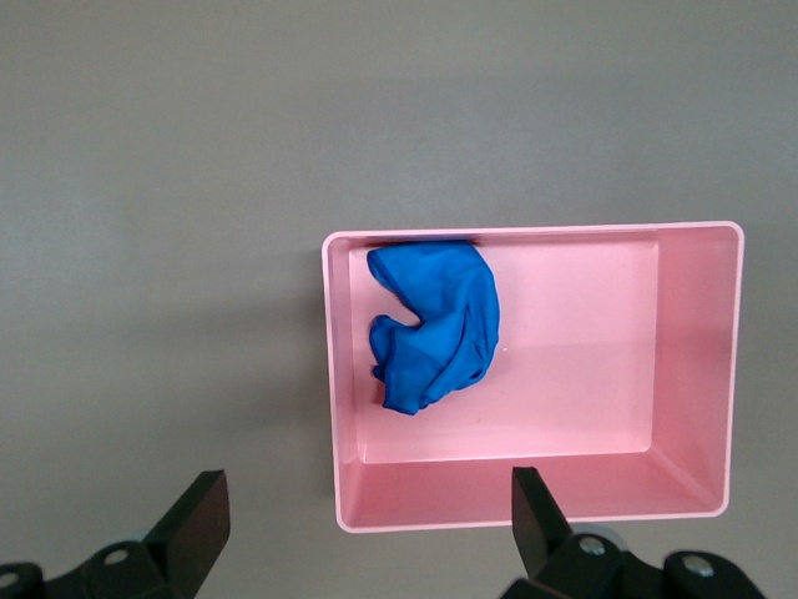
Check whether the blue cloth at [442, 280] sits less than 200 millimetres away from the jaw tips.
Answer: no
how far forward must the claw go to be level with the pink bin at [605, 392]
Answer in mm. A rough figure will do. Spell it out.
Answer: three hundred nine millimetres
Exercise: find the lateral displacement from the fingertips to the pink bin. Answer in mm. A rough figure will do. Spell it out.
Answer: right: two hundred seventeen millimetres
